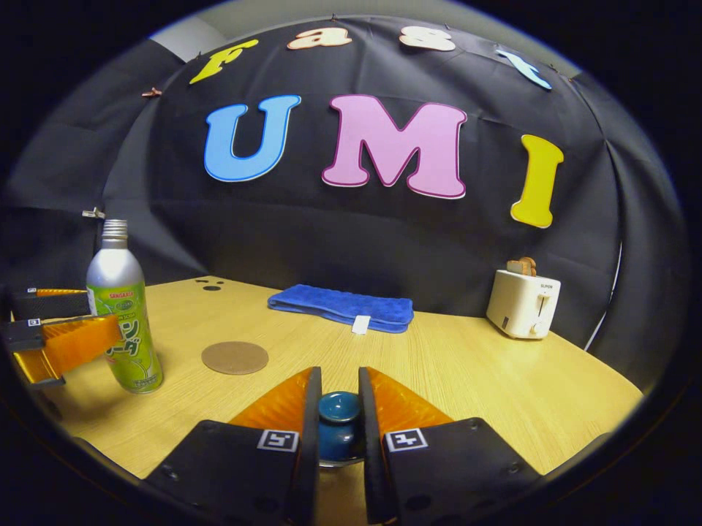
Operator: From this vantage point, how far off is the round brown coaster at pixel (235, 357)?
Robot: Maybe 28.5 centimetres.
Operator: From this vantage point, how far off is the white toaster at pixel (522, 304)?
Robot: Maybe 44.4 centimetres.
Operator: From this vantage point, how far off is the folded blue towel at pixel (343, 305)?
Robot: Maybe 61.2 centimetres.
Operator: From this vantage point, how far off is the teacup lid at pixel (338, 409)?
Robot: Maybe 9.3 centimetres.
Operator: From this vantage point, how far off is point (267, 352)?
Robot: Maybe 32.9 centimetres.
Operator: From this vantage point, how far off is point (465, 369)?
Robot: Maybe 32.5 centimetres.
